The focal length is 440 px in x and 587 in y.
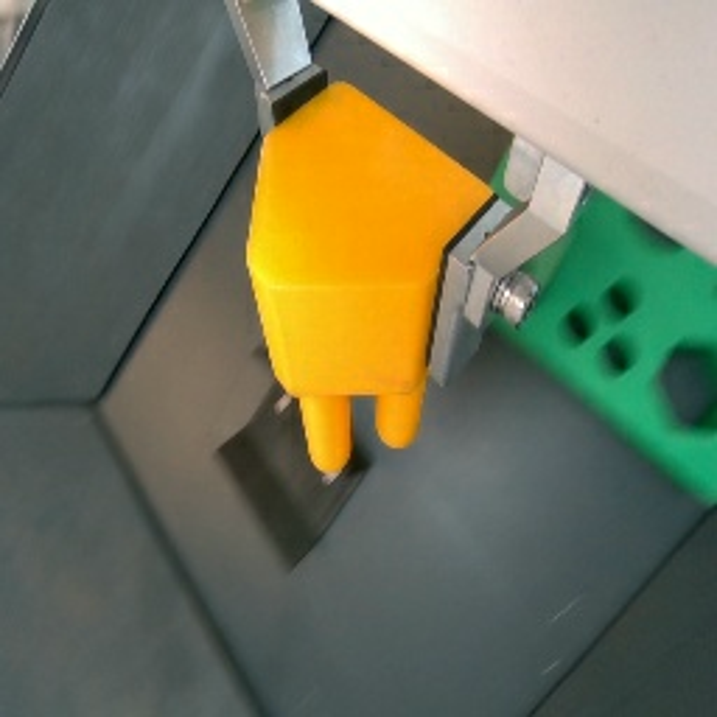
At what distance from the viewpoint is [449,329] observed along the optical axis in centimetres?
11.2

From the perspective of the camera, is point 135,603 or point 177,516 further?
point 177,516

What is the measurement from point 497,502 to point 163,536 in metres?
0.368

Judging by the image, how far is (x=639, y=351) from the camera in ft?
1.044

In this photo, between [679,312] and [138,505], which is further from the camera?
[138,505]

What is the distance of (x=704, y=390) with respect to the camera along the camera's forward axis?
13.50 inches

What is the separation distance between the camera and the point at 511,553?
1.256ft

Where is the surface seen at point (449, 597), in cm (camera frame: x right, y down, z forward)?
(9.1, 16.4, 39.7)

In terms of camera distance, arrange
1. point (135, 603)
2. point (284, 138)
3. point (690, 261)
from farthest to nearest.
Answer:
1. point (135, 603)
2. point (690, 261)
3. point (284, 138)

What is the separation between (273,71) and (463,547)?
1.159 feet

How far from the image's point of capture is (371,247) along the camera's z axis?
0.104m

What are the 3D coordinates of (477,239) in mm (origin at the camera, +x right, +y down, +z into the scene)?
(30, -21, 104)

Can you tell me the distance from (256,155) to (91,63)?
173 mm

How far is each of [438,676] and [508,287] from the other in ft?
1.230

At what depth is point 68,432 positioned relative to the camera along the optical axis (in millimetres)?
527

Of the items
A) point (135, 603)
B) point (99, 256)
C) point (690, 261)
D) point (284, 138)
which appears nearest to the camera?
point (284, 138)

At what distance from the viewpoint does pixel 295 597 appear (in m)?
0.445

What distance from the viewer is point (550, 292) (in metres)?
0.341

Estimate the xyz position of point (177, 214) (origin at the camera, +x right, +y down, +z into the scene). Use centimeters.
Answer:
(-19.7, -12.4, 49.7)

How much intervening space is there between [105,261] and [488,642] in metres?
0.499

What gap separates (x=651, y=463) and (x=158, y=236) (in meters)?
0.517

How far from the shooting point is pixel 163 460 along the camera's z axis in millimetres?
511

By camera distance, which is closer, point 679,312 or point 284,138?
point 284,138
